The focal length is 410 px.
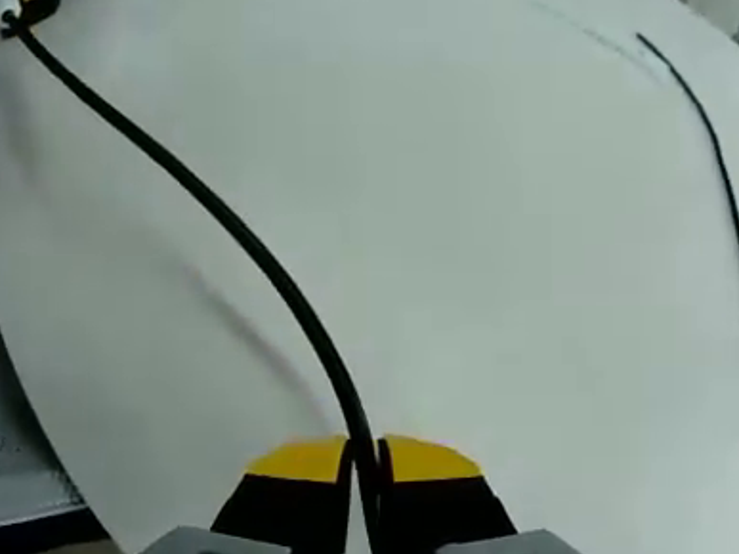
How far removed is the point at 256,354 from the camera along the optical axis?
6.57 inches

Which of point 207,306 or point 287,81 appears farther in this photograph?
point 287,81

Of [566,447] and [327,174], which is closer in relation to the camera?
[566,447]

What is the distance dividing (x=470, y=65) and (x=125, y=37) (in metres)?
0.320

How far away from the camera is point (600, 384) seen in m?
0.170

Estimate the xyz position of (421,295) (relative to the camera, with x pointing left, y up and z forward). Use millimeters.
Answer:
(-24, -9, 186)

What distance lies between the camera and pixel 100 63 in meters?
0.262

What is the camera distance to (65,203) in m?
0.193

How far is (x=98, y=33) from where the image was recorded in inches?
11.46

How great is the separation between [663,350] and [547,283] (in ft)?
0.275

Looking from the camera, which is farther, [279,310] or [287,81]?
[287,81]

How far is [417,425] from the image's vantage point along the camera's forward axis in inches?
6.24

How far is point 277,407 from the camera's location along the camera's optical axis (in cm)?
15.7

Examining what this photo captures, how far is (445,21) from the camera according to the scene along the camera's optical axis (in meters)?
0.316

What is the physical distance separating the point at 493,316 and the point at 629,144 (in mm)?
201

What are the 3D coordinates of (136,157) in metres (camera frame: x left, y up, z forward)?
(0.144, 0.072, 0.213)

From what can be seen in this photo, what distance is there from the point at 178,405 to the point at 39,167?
0.203 m

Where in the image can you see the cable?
(226, 213)
